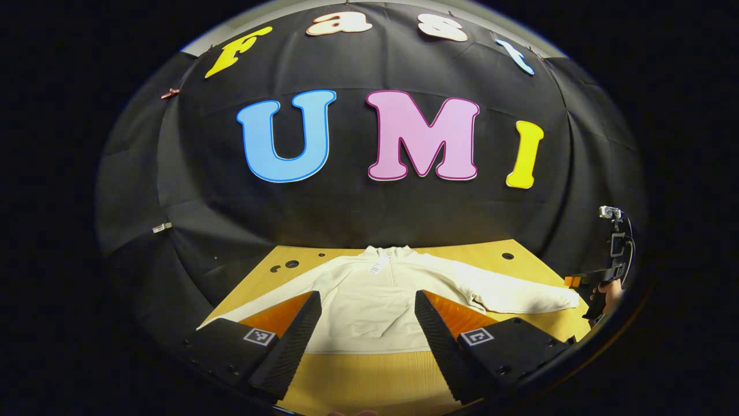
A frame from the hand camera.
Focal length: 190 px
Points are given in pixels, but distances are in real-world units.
direct distance pixel [374, 330]–pixel [255, 237] - 630 mm
direct distance pixel [441, 231]–pixel [235, 207] - 810 mm
direct distance pixel [462, 150]–pixel [450, 331] - 564 mm
farthest of pixel [255, 237] and pixel [462, 150] - Pixel [255, 237]
distance camera to pixel [336, 93] - 427 mm
pixel [374, 330] range from camera - 334 mm
depth at pixel [441, 231] - 647 mm
nearer the camera, pixel [235, 207] or pixel [450, 331] - Pixel [450, 331]
